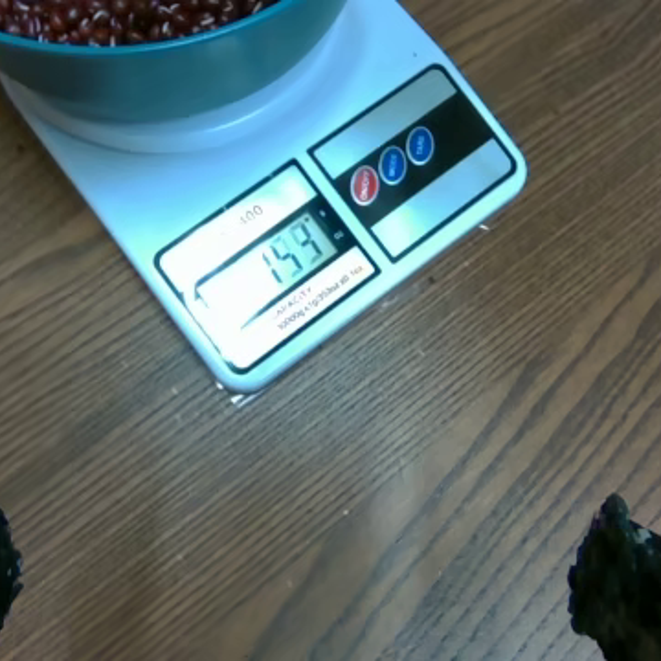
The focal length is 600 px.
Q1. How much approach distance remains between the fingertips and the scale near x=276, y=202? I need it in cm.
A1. 16 cm.

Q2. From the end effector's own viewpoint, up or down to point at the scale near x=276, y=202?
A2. Up.

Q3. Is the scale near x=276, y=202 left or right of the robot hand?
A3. Left.

